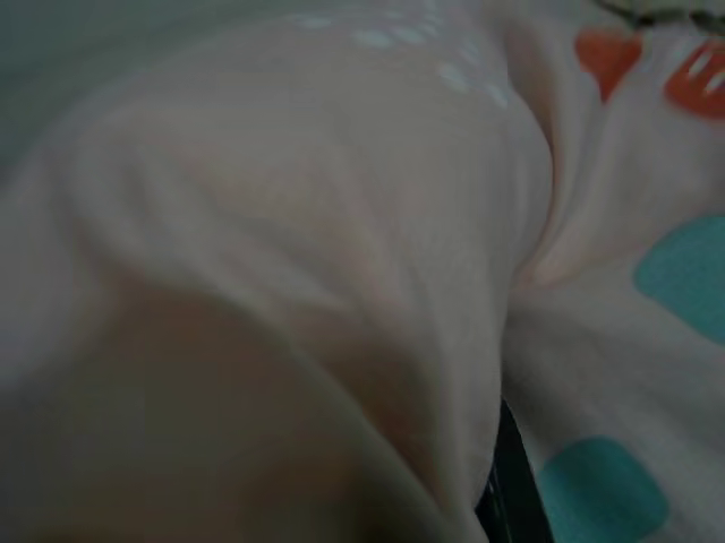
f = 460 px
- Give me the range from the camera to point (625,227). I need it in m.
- Around 0.104 m
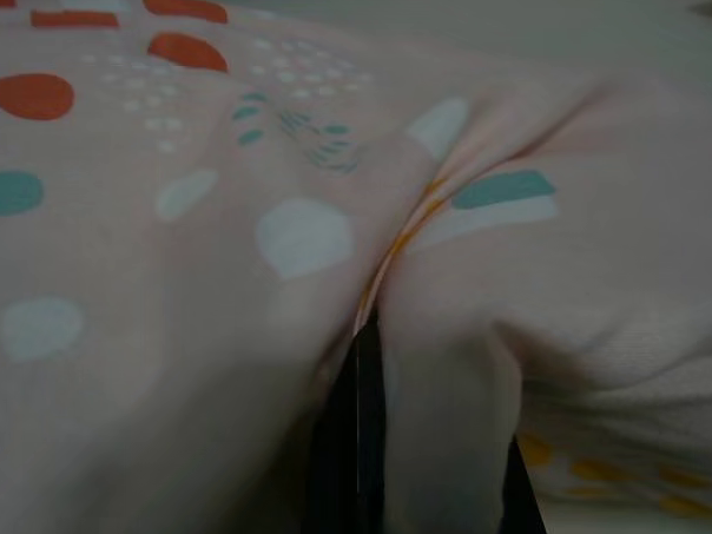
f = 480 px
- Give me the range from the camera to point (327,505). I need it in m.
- Around 0.060 m
